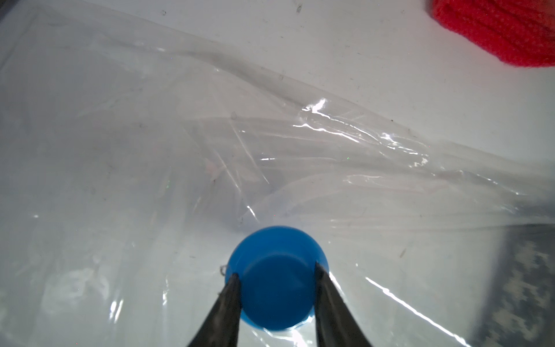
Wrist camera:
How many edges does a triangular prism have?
A triangular prism has nine edges.
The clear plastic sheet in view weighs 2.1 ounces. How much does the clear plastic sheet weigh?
2.1 ounces
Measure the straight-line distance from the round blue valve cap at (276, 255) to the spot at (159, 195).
9.9 cm
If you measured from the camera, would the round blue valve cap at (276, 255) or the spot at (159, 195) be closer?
The round blue valve cap at (276, 255)
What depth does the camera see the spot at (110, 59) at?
13.5 cm
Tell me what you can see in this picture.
Your dark gripper fingers are at a round blue object on a shiny sheet of clear plastic over a pale surface, with a red textured item in the top right corner and a patterned grey area at the lower right.
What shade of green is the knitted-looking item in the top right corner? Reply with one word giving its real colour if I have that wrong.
Red
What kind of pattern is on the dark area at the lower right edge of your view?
It has a blotchy pattern of lighter grey patches on a darker grey background.
